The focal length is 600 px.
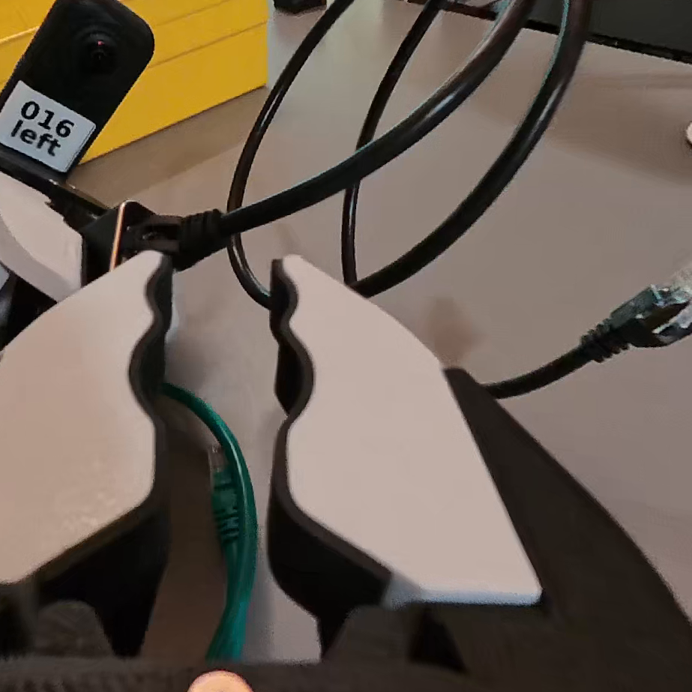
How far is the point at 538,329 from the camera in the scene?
0.898ft

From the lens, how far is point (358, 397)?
0.09 m

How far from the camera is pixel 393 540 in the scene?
0.07m

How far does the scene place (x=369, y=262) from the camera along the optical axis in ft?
1.02

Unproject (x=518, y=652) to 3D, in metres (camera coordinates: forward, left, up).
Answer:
(0.067, -0.015, -0.029)

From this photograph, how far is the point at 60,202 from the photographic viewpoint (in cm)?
22.4

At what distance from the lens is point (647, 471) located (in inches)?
8.86

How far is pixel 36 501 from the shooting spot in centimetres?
6.8

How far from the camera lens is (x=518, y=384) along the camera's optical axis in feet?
0.79

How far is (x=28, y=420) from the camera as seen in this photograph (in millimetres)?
78
